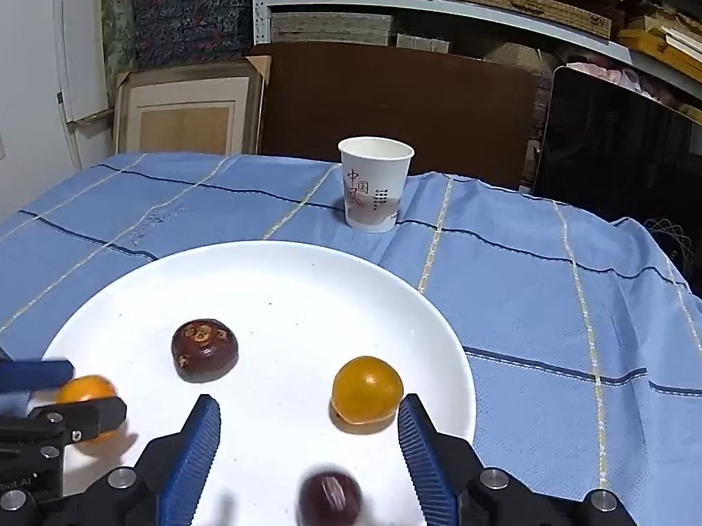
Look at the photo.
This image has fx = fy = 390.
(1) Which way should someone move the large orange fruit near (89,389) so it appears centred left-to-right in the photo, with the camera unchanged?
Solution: right
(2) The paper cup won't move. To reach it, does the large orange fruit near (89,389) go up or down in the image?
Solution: up
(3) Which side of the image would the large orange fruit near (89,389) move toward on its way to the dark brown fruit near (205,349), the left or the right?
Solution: right
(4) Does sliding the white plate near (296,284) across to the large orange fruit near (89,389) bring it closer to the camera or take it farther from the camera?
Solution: closer
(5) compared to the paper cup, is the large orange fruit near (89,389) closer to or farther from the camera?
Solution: closer
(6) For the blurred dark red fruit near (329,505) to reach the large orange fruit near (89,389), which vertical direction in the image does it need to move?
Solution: up
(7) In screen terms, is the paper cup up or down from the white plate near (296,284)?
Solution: up
